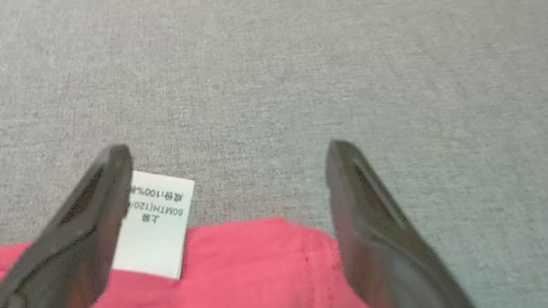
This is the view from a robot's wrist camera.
Query: Tell me if point (167, 184) is farther away than point (444, 30). True or false?
Result: false
Query: Tell me if point (367, 3) is farther away than point (533, 206). True or false?
Result: true
Query: Tell me if point (413, 297) is farther away than point (476, 168). True or false?
Result: false
Query: So how far away from us is the white care label seen at (152, 222) in this picture? Answer in a sentence.
Result: Its depth is about 0.166 m.
Query: Please report the distance between the lens and point (51, 172). Tell me briefly.
Result: 0.188 m from the camera.
